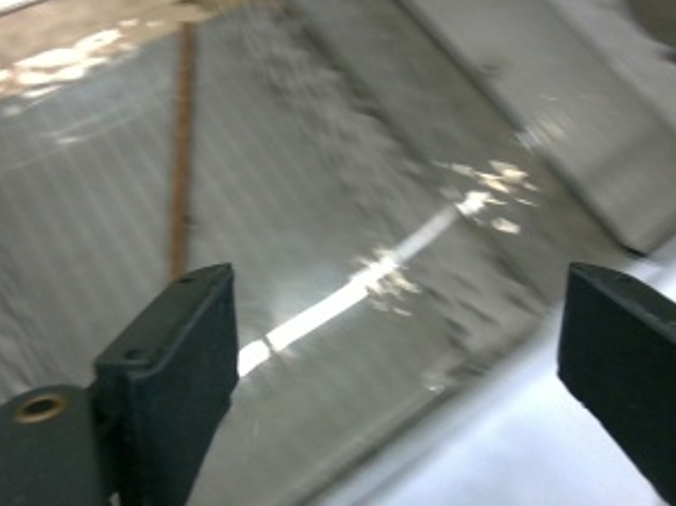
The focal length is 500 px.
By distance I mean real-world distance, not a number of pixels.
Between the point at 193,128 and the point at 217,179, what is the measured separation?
0.033m

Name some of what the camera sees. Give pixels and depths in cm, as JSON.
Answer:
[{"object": "brown chopstick", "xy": [182, 145], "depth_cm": 25.8}]

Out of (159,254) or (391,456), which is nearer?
(391,456)

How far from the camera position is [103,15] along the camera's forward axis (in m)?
0.274

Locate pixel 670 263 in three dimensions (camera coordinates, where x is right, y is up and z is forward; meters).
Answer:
(0.176, -0.006, 0.258)

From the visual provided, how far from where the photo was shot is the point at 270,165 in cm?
25.7

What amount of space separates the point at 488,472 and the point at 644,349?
16.0 cm

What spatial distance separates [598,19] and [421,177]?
0.175m

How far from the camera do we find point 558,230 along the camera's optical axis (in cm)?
25.7

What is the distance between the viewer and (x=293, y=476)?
0.205m

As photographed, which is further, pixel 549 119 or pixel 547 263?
pixel 549 119

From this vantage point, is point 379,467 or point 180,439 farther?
point 379,467

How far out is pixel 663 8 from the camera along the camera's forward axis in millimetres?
326

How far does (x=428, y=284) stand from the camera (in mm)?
241

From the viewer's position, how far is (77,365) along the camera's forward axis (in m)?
0.214

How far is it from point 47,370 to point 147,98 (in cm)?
14.4

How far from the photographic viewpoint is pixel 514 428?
0.220m

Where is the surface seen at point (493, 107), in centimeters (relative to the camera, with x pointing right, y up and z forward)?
(8.8, 8.2, 28.2)
